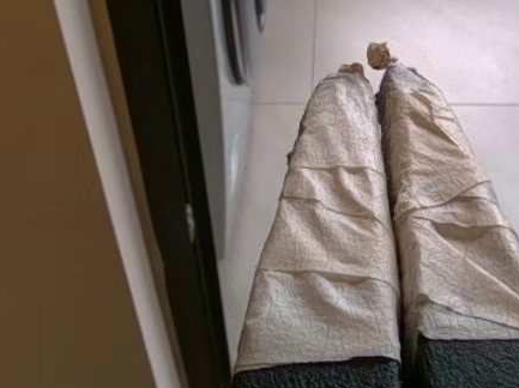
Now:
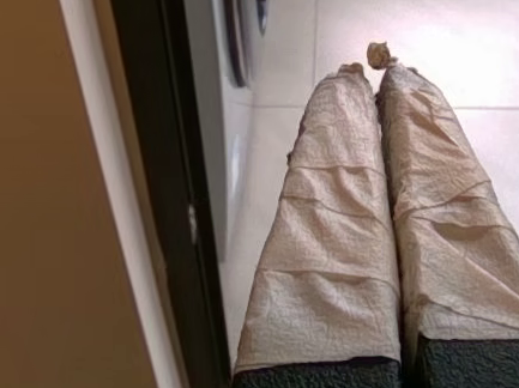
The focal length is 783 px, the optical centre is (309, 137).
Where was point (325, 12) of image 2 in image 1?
[324, 9]
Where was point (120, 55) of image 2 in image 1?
[116, 54]
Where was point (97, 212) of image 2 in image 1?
[94, 212]
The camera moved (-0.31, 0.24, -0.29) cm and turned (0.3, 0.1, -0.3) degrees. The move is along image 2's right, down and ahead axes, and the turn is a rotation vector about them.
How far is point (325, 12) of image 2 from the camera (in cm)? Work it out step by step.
Same point in image 1: (324, 9)
Lens distortion: small
With the camera's turn undone = (324, 9) rotated by (-0.3, -0.1, 0.3) degrees = (323, 13)
Parallax in x = 323 - 325 = -2 px, too small to triangulate
Estimated depth ≈ 184.8 cm
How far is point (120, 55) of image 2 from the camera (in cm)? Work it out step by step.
Same point in image 1: (116, 54)
Lens distortion: small
With the camera's turn undone = (116, 54) rotated by (-0.3, -0.1, 0.3) degrees = (115, 57)
Parallax in x = 115 - 120 = -5 px, too small to triangulate
Estimated depth ≈ 62.3 cm
